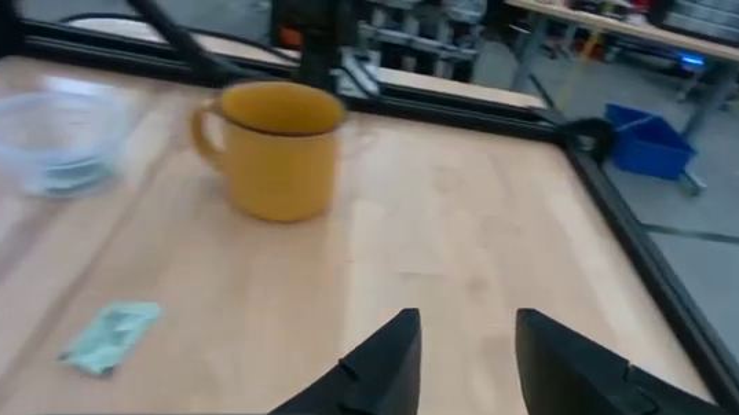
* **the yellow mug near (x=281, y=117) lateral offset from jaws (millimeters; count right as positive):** -149
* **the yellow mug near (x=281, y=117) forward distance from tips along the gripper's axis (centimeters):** 35.2
